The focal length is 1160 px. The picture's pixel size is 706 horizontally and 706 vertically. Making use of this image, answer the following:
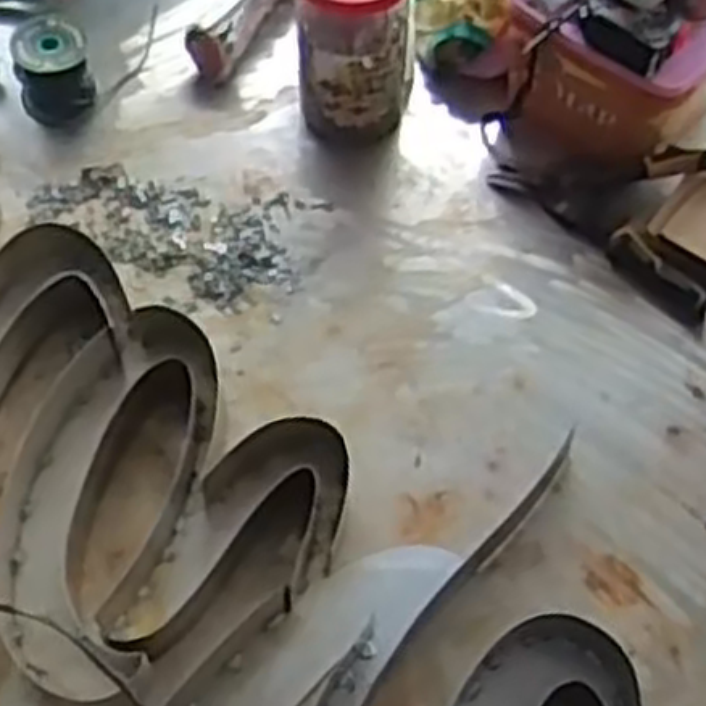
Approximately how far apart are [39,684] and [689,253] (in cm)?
64.3

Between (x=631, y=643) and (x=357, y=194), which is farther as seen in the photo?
(x=357, y=194)

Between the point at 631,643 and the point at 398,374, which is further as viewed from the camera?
the point at 398,374

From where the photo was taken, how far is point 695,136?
3.871 ft

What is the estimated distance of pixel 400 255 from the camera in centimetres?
106.8

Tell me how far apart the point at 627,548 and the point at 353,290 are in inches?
13.12

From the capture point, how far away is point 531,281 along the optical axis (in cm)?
104.8

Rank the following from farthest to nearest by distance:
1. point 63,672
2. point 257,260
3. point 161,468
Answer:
point 257,260 → point 161,468 → point 63,672

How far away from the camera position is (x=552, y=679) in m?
0.833

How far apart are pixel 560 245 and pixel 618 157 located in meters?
0.103

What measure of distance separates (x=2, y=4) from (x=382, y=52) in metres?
0.436

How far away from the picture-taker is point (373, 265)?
106.2cm

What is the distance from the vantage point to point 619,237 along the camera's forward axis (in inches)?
41.08

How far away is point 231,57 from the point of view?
44.86 inches

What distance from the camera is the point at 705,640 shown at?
0.862 meters

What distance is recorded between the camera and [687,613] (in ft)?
2.868

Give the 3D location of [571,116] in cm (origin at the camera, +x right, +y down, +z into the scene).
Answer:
(20.5, -21.9, 109.7)

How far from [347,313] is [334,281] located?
34 millimetres

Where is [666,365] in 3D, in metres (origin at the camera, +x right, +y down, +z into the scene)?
(0.273, 0.011, 0.999)

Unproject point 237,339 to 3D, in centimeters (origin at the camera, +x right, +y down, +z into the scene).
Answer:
(-9.8, -1.0, 100.5)

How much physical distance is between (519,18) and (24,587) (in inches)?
25.69

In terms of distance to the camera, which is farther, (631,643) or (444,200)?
(444,200)

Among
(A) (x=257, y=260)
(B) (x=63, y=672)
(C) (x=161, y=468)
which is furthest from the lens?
(A) (x=257, y=260)
